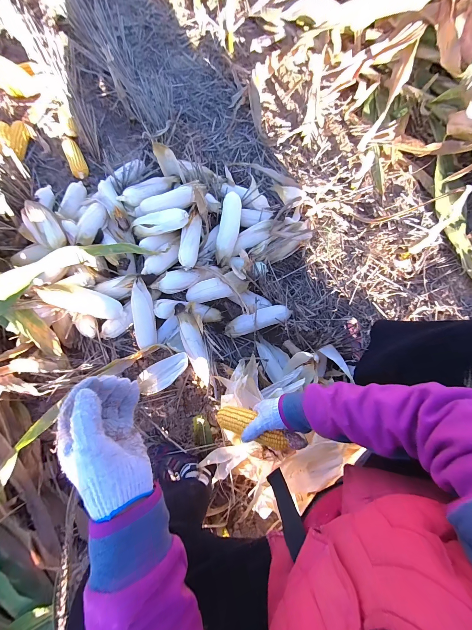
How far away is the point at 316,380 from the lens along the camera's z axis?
62.6 centimetres

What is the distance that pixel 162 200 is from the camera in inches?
31.57

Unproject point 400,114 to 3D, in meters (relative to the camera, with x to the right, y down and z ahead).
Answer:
(0.622, -0.756, 0.964)

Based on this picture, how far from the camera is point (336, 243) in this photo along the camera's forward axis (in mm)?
864

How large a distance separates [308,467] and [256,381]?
0.233m

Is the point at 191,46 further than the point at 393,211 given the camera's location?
Yes

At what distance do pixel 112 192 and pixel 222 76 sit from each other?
66.3 centimetres

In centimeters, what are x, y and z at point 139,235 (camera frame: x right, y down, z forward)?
(-30.0, -24.9, 79.4)

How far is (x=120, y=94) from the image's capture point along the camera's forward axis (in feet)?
3.097

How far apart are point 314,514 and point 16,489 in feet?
2.436

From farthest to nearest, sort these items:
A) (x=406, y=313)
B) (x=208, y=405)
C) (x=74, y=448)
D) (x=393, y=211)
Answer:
(x=393, y=211), (x=406, y=313), (x=208, y=405), (x=74, y=448)

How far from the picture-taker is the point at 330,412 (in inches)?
15.73

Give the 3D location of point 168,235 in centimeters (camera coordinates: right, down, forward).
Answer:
(-21.4, -25.2, 80.3)

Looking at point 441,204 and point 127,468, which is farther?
point 441,204

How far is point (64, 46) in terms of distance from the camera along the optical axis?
910mm

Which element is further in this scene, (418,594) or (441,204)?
(441,204)

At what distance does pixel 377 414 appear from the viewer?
1.163ft

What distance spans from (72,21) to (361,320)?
60.92 inches

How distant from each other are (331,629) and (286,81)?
57.11 inches

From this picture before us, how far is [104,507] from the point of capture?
246 mm

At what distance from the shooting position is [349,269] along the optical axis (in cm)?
83.9

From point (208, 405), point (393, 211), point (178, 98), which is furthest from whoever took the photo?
point (178, 98)

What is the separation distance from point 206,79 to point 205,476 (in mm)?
1378
